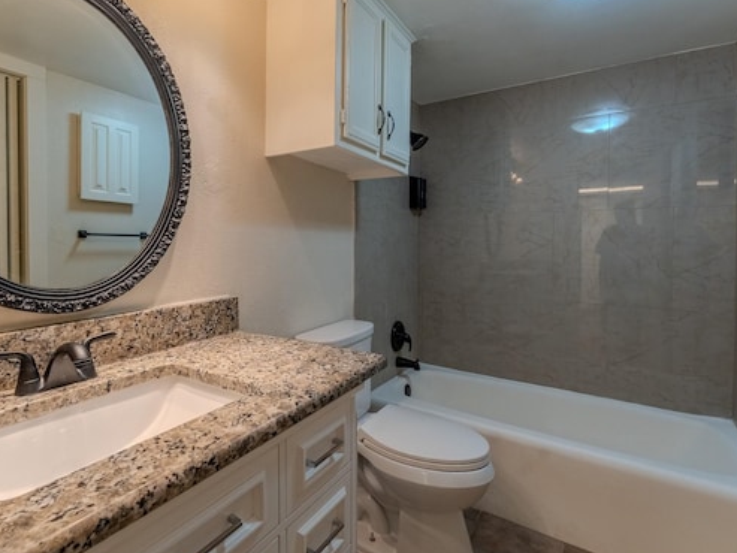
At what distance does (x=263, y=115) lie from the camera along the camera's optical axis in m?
1.38

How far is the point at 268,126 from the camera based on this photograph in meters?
1.39

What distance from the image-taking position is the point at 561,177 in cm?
235

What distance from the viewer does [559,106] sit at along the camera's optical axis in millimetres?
2330

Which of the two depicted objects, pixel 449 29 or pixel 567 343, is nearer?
pixel 449 29

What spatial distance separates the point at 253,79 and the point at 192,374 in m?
1.04

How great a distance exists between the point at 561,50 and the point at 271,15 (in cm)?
145

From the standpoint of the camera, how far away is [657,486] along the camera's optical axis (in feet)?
5.12

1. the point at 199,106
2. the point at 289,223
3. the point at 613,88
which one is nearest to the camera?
the point at 199,106

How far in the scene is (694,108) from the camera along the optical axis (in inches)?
81.8

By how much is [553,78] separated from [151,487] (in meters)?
2.67

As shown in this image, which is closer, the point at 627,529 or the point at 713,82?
the point at 627,529

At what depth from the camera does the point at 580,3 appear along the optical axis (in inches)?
63.6

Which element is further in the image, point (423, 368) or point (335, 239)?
point (423, 368)

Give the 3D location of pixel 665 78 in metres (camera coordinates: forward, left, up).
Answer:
(2.12, -1.48, 1.00)

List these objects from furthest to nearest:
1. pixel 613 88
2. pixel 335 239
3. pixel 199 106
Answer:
pixel 613 88
pixel 335 239
pixel 199 106

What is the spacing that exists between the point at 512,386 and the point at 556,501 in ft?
2.57

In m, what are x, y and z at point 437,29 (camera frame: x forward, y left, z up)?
(1.73, -0.29, 1.09)

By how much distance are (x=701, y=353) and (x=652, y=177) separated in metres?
0.90

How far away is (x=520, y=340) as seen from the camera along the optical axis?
2502 millimetres

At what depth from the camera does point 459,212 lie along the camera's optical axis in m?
2.63

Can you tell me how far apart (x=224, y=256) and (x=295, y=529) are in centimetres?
82

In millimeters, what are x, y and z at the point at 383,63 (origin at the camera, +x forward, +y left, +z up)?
(1516, -50, 836)
